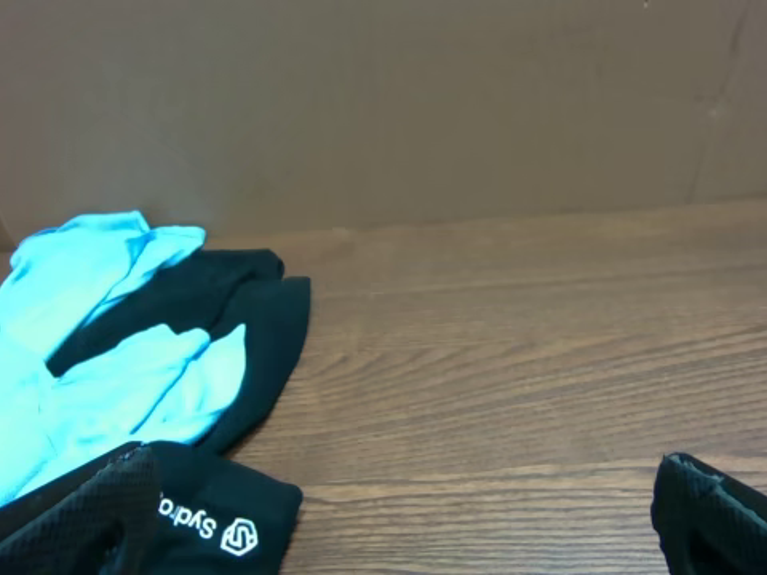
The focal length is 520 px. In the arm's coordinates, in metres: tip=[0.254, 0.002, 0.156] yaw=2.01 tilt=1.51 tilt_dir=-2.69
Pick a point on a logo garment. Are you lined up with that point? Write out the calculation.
Logo garment: pixel (226, 511)
Spot straight below the gripper: below the image
Error right in the image ≈ -0.100 m
Error up in the image ≈ 0.104 m
Image right, in the arm's axes = (cos(yaw), sin(yaw)) = (cos(2.01), sin(2.01)) = (-0.425, 0.905)
Image up, in the arm's axes = (-sin(yaw), cos(yaw)) = (-0.905, -0.425)
Move = error right × image right + error up × image up = -0.100 × (-0.425, 0.905) + 0.104 × (-0.905, -0.425) = (-0.052, -0.135) m
Goal = tip + move = (0.254, 0.002) + (-0.052, -0.135) = (0.202, -0.133) m
Length of the move = √((-0.052)² + (-0.135)²) = 0.145 m
Lined up (within 0.02 m)? 0.145 ≥ 0.02, so no
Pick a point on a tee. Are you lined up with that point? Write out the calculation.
Tee: pixel (42, 376)
Spot straight below the gripper: below the image
Error right in the image ≈ -0.284 m
Error up in the image ≈ 0.233 m
Image right, in the arm's axes = (cos(yaw), sin(yaw)) = (cos(2.01), sin(2.01)) = (-0.425, 0.905)
Image up, in the arm's axes = (-sin(yaw), cos(yaw)) = (-0.905, -0.425)
Move = error right × image right + error up × image up = -0.284 × (-0.425, 0.905) + 0.233 × (-0.905, -0.425) = (-0.090, -0.356) m
Goal = tip + move = (0.254, 0.002) + (-0.090, -0.356) = (0.164, -0.354) m
Length of the move = √((-0.090)² + (-0.356)²) = 0.367 m
Lined up (within 0.02 m)? 0.367 ≥ 0.02, so no
